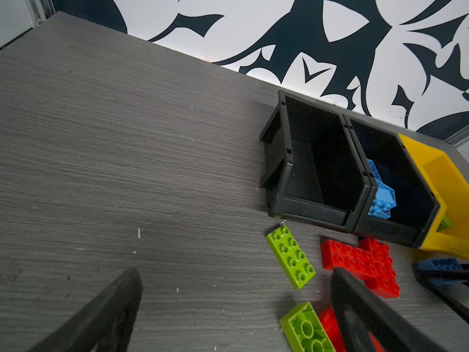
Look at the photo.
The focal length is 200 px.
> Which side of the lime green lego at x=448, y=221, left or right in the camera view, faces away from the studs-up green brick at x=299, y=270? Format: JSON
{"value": "right"}
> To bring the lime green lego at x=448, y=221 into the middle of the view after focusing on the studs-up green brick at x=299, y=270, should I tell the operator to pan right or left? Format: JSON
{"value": "right"}
